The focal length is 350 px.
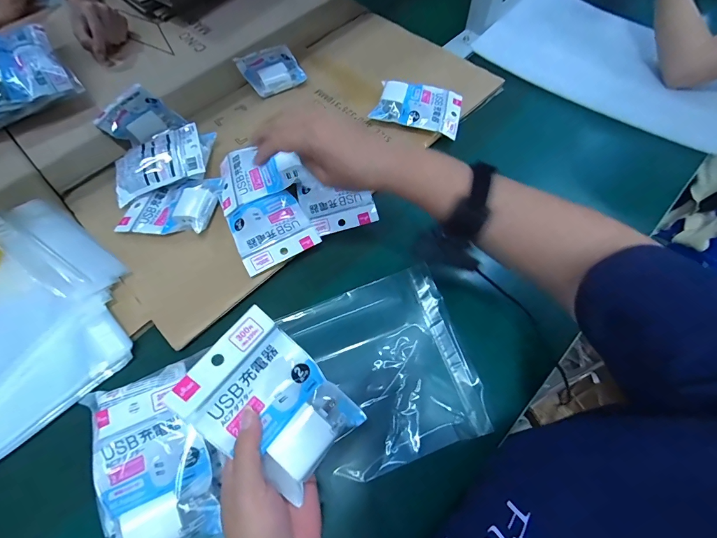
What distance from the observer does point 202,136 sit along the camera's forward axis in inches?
19.99

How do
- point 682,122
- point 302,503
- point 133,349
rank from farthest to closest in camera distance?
point 682,122
point 133,349
point 302,503

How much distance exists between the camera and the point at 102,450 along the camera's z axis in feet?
1.030

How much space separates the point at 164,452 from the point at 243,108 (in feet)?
1.647

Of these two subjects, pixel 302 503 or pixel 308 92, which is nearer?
pixel 302 503

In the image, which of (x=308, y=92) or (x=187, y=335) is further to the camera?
(x=308, y=92)

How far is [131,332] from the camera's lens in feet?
1.333

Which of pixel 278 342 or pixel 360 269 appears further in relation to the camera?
pixel 360 269

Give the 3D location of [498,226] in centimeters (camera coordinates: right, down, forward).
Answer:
(13.2, -4.0, 33.4)

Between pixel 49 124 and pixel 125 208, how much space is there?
251mm

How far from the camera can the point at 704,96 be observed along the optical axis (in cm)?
55.7

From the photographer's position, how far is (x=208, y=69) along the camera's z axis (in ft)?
2.051

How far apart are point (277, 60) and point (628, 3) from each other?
0.659 meters

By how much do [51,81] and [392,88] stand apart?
52.3 centimetres

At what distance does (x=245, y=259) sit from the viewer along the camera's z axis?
1.406 ft

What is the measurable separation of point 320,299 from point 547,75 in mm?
524

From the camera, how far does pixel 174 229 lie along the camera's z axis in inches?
17.98

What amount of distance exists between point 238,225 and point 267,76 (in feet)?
0.946

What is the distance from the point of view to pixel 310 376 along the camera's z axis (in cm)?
29.9

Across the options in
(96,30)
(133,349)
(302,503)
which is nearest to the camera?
(302,503)

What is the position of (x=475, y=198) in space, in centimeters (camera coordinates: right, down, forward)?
(10.7, -6.4, 32.4)

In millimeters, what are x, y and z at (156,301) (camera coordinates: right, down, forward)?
(-242, 39, 423)

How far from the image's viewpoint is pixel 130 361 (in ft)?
1.304
